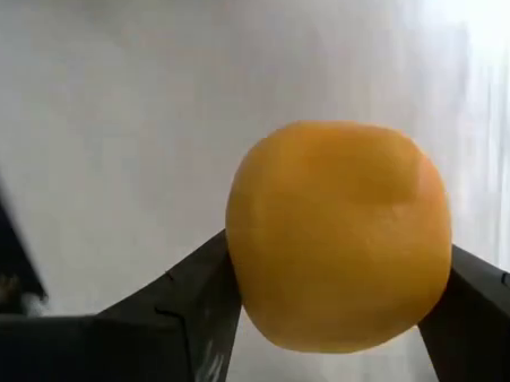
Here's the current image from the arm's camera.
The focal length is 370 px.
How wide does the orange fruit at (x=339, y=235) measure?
I'd put it at 4.6 centimeters.
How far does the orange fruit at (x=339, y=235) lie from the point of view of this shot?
Looks like 7.0 centimeters.
